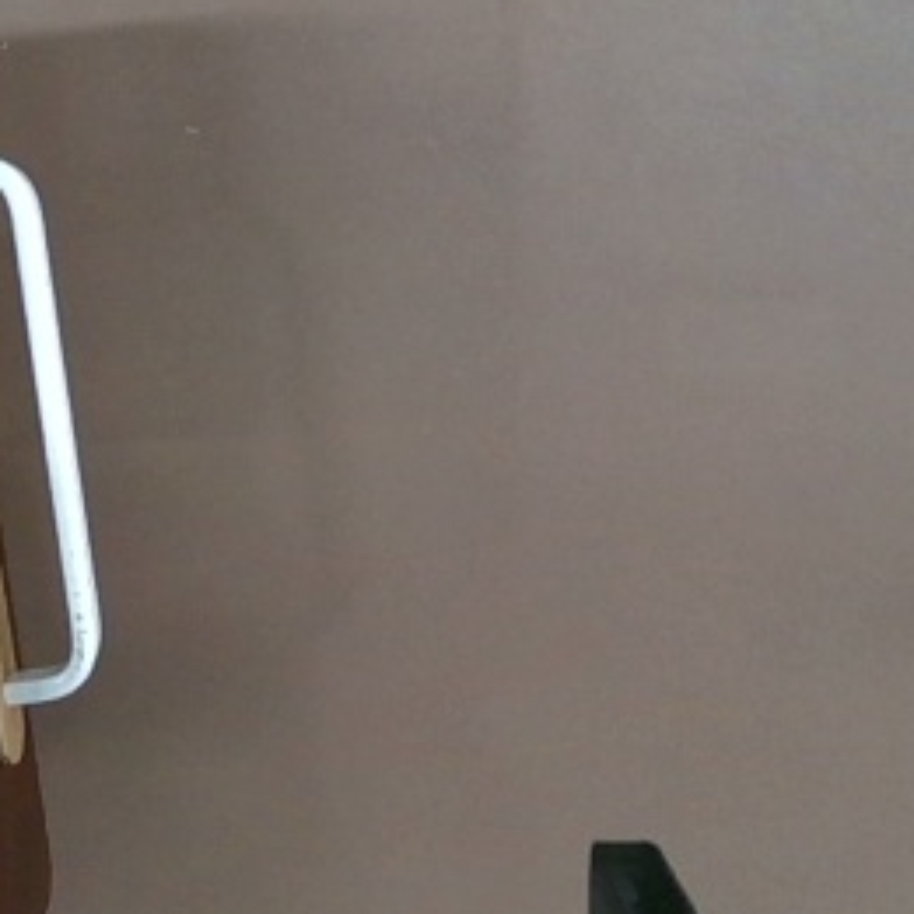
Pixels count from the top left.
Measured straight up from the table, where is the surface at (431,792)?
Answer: approximately 0.000 m
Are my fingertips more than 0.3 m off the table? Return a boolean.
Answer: true
